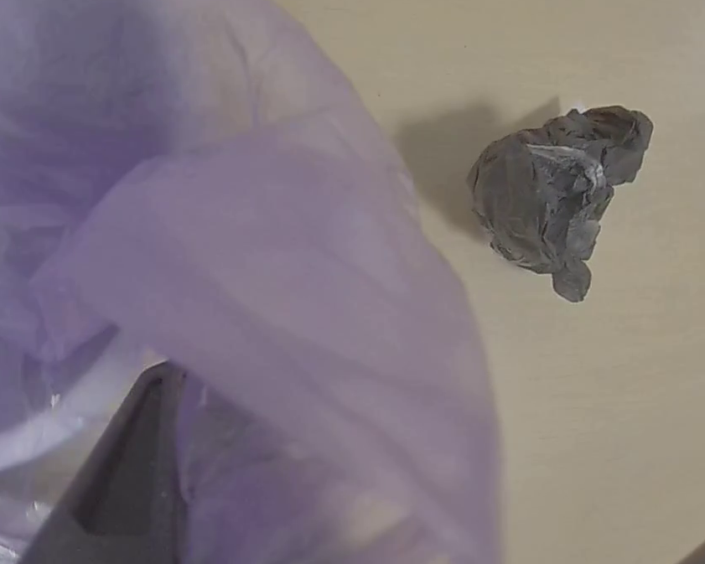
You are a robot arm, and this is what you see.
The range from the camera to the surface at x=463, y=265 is 36.9 centimeters.
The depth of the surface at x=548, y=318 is 38.4 centimeters.
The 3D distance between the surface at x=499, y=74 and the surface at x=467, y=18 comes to 5.7 centimeters.
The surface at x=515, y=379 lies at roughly 38.3 centimeters from the camera.
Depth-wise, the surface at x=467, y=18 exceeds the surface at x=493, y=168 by 11.8 centimeters.
